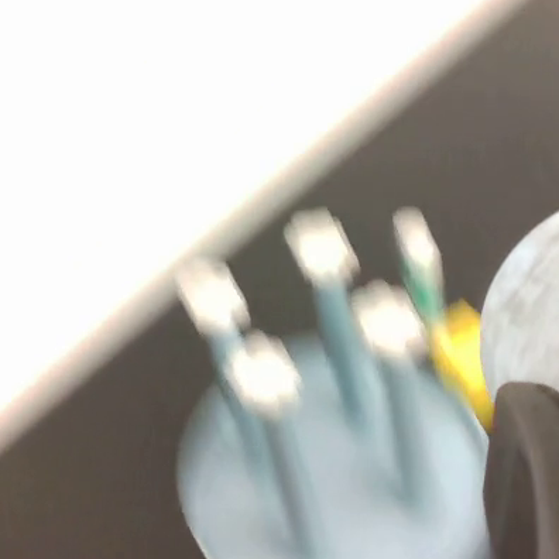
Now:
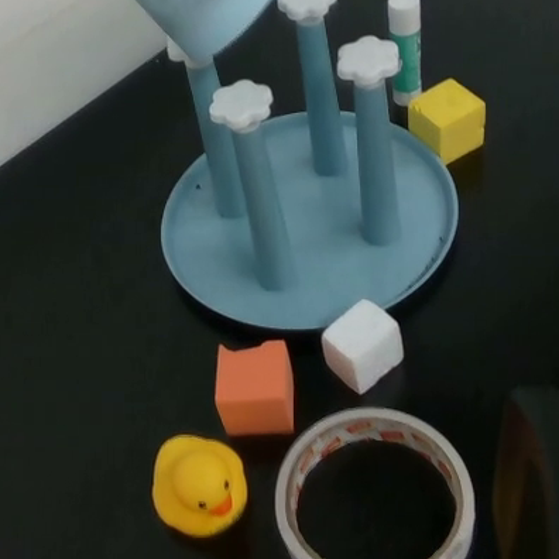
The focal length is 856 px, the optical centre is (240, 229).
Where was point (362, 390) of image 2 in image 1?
out of view
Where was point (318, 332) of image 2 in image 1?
out of view
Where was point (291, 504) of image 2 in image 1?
out of view
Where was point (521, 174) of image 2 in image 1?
hidden
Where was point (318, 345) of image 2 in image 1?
out of view
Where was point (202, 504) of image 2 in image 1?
out of view
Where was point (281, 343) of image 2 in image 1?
out of view
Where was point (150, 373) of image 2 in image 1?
out of view
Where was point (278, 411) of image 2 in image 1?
out of view
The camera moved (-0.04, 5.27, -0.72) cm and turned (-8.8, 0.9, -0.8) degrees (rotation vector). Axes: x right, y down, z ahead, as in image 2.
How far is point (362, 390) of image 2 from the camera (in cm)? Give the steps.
Match in image 1: out of view, so can't triangulate
Depth by eye ≈ 46.3 cm
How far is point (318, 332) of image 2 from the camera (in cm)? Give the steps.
Match in image 1: out of view, so can't triangulate
Depth by eye ≈ 49.6 cm
